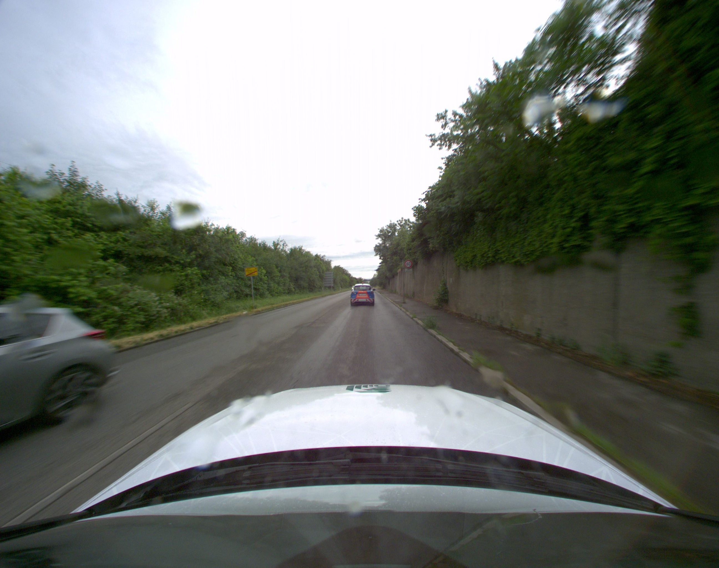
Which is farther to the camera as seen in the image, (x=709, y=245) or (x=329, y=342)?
(x=329, y=342)

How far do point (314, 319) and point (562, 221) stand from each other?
29.9ft

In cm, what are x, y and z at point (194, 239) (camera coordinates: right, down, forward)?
(-1030, -254, 1625)

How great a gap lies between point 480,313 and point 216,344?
8785 millimetres

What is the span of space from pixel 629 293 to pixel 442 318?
268 inches

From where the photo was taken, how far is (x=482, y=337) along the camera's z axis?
6905mm

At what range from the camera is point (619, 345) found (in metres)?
4.42

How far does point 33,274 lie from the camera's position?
826 centimetres

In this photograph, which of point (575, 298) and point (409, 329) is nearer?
point (575, 298)

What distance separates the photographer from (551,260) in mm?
5912

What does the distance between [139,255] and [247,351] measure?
14711 mm

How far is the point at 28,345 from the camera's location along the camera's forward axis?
117 inches

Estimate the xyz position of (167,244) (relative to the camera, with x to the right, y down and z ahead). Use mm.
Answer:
(-12006, -2255, 16372)

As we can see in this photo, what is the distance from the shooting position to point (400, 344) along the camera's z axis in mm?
6798

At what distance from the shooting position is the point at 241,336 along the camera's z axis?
8.63 metres

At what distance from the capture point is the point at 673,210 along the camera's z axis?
11.7ft

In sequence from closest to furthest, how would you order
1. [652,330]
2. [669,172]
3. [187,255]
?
[669,172] < [652,330] < [187,255]

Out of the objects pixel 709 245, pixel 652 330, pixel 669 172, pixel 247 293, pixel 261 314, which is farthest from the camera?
pixel 247 293

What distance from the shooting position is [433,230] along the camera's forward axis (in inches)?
552

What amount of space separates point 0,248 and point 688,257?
15376 millimetres

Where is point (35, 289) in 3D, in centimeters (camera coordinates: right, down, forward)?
(-989, 22, 809)

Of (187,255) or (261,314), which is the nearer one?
(261,314)

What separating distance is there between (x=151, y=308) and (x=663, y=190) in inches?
545
